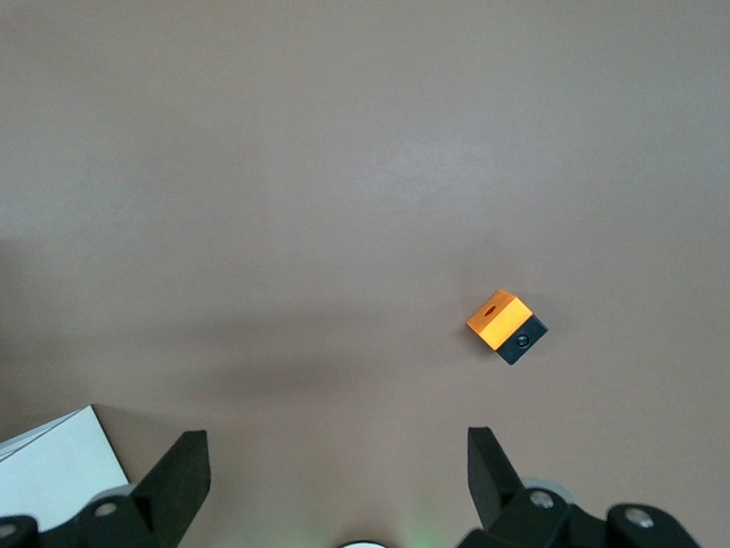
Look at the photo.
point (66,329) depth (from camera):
663 millimeters.
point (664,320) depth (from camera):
662 millimeters.
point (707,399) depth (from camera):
676 millimeters.
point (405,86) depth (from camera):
623 millimeters.
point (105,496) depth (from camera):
112 millimeters.
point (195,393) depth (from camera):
675 millimeters.
